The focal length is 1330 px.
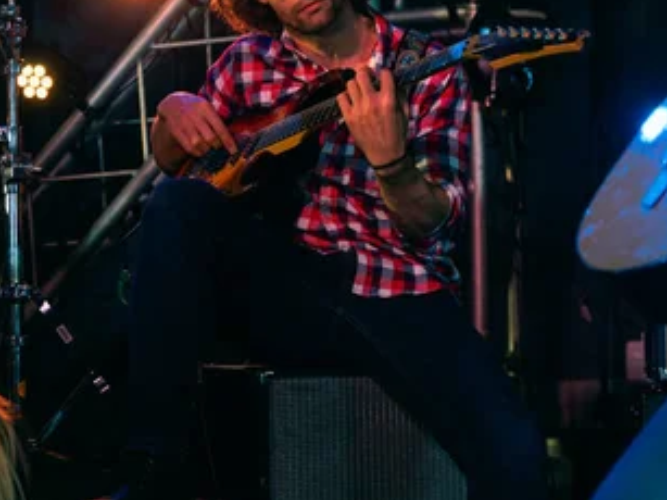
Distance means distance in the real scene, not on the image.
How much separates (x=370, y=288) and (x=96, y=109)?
3.15 metres

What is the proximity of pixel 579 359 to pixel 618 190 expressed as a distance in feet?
12.8

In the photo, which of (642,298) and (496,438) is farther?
(496,438)

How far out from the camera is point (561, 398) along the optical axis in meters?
5.82

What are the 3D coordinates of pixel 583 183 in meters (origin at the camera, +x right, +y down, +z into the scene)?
(1.09, -0.29, 5.91)

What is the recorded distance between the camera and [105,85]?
19.2 feet

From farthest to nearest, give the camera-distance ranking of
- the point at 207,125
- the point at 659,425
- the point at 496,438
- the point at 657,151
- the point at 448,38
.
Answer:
the point at 448,38 → the point at 207,125 → the point at 496,438 → the point at 657,151 → the point at 659,425

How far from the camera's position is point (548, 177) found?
5900 mm

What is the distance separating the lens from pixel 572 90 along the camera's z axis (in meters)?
5.93

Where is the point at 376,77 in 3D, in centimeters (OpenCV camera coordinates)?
(10, -39, 298)

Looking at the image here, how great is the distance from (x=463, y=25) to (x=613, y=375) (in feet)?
5.34

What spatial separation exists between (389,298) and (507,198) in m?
2.68

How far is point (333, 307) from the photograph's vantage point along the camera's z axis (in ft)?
10.1

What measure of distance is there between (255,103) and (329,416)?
0.88m

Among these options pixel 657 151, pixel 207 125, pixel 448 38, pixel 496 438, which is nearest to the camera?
pixel 657 151

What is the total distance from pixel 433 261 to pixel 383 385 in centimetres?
31

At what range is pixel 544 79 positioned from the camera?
225 inches

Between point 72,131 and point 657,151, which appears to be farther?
point 72,131

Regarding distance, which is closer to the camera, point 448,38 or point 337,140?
point 337,140

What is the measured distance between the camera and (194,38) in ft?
19.7

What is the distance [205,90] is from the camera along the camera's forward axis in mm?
3583

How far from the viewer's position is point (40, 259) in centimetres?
615

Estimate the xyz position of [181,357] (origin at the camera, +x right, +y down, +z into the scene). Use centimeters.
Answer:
(-35, 25, 309)
